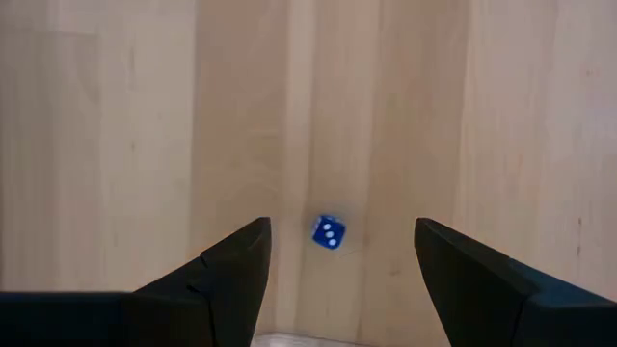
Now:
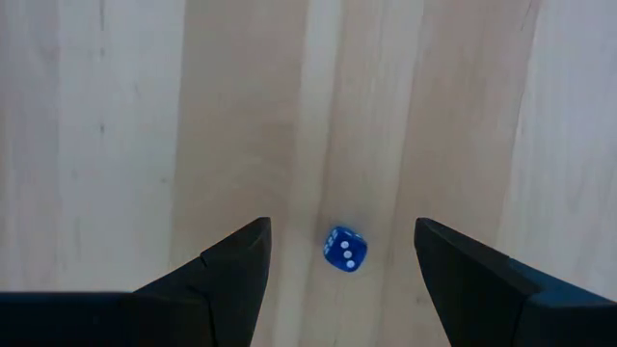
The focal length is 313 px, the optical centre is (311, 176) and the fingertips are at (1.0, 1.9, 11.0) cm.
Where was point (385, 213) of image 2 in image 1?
[359, 202]
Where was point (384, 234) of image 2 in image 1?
[360, 218]
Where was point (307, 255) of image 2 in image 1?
[298, 239]
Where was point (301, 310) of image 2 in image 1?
[296, 284]
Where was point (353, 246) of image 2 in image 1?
[334, 228]
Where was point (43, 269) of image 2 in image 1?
[89, 258]
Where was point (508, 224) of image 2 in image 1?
[461, 207]
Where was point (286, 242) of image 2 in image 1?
[282, 230]
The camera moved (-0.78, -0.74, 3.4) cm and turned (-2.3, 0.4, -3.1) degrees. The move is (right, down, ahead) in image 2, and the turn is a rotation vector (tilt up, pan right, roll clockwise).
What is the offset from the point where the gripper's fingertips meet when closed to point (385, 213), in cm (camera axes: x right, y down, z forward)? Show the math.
Same point in image 1: (359, 202)
Lens distortion: small
With the camera's turn undone = (359, 202) rotated by (2.3, -0.4, 3.1) degrees = (356, 192)
Disparity in x = 356 - 385 = -29 px
Pixels from centre = 356 - 311 = 45 px
Depth = (focal length * move right - pixels from centre * move ahead) / disparity = (313 * (-0.78) - 45 * 3.4) / (-29) = (-244.14 - 153) / (-29) = -397.14 / (-29) = 13.7 cm
Right of the camera = (x - centre x) * depth / focal length = (385 - 311) * 13.7 / 313 = 3.2 cm
Down from the camera = (y - centre y) * depth / focal length = (213 - 176) * 13.7 / 313 = 1.6 cm
From the fingertips = (right, down, depth) - fingertips = (3.2, 1.6, 13.7) - (1.0, 1.9, 11.0) = (2.2, -0.3, 2.7) cm
Between the fingers? no
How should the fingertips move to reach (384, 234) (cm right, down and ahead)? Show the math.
Same point in image 1: (360, 218)
Lens distortion: small
With the camera's turn undone = (360, 218) rotated by (2.3, -0.4, 3.1) degrees = (356, 208)
Disparity in x = 356 - 384 = -28 px
Pixels from centre = 356 - 311 = 45 px
Depth = (focal length * move right - pixels from centre * move ahead) / disparity = (313 * (-0.78) - 45 * 3.4) / (-28) = (-244.14 - 153) / (-28) = -397.14 / (-28) = 14.2 cm
Right of the camera = (x - centre x) * depth / focal length = (384 - 311) * 14.2 / 313 = 3.3 cm
Down from the camera = (y - centre y) * depth / focal length = (234 - 176) * 14.2 / 313 = 2.6 cm
From the fingertips = (right, down, depth) - fingertips = (3.3, 2.6, 14.2) - (1.0, 1.9, 11.0) = (2.3, 0.7, 3.2) cm
Between the fingers? no
